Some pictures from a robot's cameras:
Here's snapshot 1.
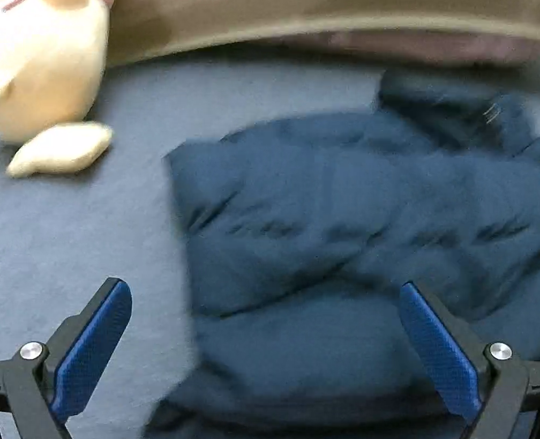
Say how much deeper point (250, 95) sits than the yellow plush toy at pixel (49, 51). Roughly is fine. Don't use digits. One hundred eighteen millimetres
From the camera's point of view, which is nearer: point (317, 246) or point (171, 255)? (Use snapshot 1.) Point (317, 246)
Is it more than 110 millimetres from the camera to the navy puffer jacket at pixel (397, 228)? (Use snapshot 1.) Yes
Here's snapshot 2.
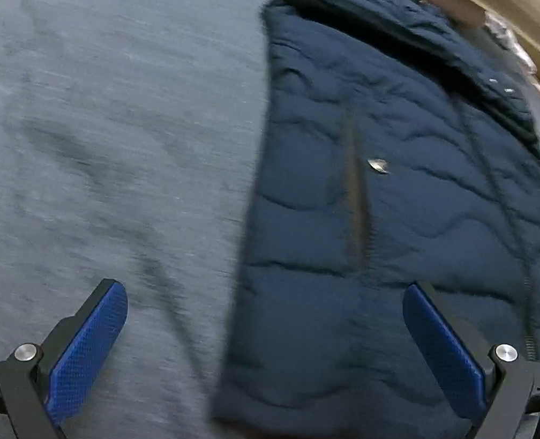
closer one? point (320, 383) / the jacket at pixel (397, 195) Point (320, 383)
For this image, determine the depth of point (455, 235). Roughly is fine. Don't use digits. One hundred eighty-seven millimetres
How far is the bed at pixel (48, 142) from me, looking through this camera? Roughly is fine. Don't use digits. One hundred forty millimetres
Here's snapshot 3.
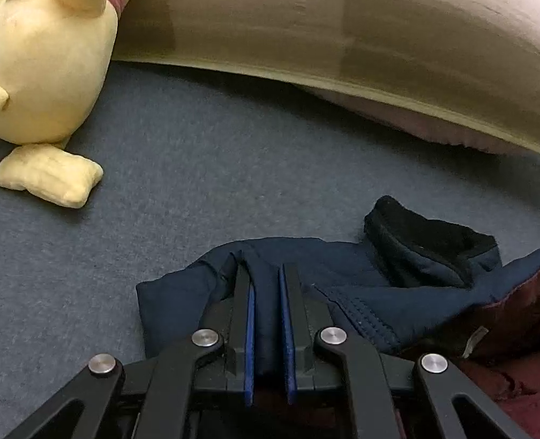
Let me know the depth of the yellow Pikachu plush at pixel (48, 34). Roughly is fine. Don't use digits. One hundred ninety-four millimetres
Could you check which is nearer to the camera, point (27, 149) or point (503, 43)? Point (27, 149)
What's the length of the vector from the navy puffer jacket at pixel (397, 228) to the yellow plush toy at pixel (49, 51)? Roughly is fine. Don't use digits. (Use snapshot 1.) Three hundred nine millimetres
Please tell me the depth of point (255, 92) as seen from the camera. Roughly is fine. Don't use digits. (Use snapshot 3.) Four hundred forty-one millimetres
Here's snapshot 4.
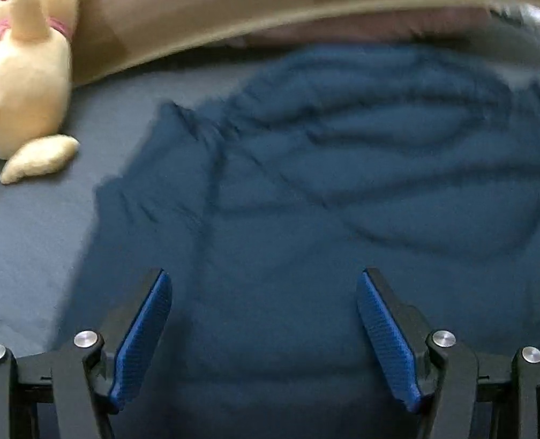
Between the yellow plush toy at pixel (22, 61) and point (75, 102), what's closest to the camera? The yellow plush toy at pixel (22, 61)
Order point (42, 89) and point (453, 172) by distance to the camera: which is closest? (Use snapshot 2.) Point (42, 89)
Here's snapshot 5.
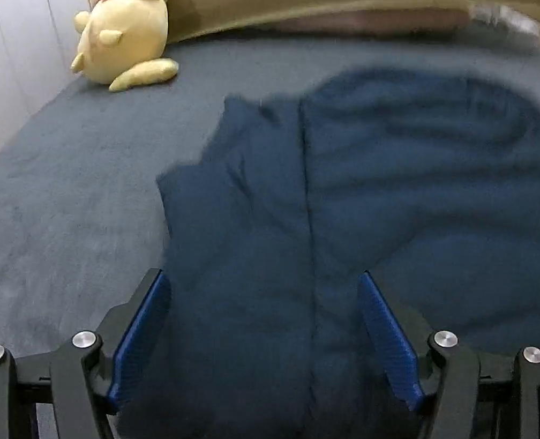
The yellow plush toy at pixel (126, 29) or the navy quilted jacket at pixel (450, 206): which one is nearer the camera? The navy quilted jacket
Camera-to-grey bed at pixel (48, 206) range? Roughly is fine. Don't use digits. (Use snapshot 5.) Two hundred eighty-two millimetres
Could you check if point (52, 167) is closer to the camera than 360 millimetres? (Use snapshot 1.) Yes
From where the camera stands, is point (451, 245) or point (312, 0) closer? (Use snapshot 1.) Point (451, 245)
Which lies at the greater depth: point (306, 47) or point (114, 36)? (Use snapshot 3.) Point (306, 47)
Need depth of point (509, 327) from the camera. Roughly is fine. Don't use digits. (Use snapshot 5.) One hundred thirteen millimetres
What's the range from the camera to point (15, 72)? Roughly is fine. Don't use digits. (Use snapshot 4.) Two hundred sixty-six millimetres
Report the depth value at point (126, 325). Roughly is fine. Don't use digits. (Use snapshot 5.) Eighty-four millimetres
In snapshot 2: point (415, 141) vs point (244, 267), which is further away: Point (415, 141)
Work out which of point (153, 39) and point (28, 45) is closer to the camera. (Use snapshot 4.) Point (28, 45)
